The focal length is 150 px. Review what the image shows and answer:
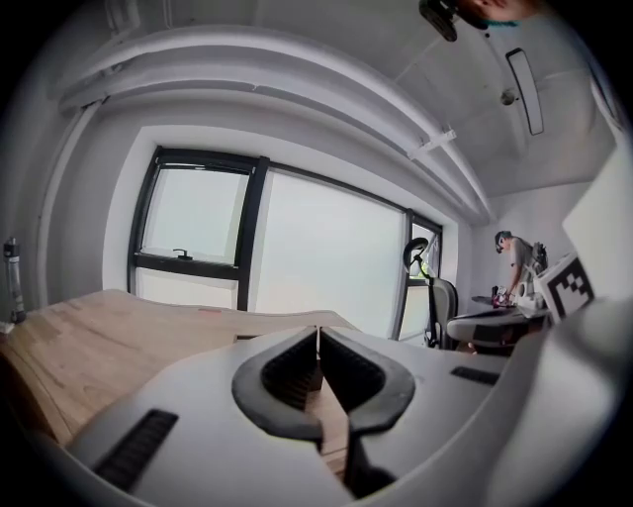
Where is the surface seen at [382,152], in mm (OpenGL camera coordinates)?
(580, 893, -1107)

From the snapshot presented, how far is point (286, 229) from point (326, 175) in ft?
2.00

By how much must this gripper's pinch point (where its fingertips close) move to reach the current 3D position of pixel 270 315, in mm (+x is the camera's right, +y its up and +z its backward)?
(-246, -269, -613)

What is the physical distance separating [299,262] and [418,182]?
1510mm

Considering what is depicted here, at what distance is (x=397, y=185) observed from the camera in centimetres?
120.0

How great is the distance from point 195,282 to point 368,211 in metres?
1.69

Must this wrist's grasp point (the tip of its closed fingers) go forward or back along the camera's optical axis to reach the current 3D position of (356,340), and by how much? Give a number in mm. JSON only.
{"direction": "back", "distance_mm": 31}

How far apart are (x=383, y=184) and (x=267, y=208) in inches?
41.19

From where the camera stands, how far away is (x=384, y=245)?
1.58 meters

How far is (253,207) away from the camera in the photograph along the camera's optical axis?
1002 millimetres

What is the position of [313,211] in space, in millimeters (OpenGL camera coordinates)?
(-30, 366, -1277)

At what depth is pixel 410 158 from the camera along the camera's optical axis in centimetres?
104.3

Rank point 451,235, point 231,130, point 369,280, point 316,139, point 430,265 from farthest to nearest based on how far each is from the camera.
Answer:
1. point 430,265
2. point 451,235
3. point 369,280
4. point 316,139
5. point 231,130

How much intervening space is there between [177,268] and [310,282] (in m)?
1.05

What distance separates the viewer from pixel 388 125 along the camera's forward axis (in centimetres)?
78.7

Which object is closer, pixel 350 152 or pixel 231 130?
pixel 231 130

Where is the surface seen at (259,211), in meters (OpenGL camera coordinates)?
(-0.443, 0.327, -1.103)

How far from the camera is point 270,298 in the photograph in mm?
1149

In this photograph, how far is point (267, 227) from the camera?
3.742ft

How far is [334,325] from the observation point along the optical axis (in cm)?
68.9

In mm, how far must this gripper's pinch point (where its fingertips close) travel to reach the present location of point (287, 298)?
1161

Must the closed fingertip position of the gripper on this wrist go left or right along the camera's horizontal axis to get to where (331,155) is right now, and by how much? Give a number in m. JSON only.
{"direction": "right", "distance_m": 0.102}

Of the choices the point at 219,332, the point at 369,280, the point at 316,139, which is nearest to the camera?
the point at 219,332

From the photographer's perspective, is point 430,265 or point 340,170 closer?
point 340,170

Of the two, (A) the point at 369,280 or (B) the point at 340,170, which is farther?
(A) the point at 369,280

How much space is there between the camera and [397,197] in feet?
4.71

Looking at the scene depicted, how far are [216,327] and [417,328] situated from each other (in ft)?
8.38
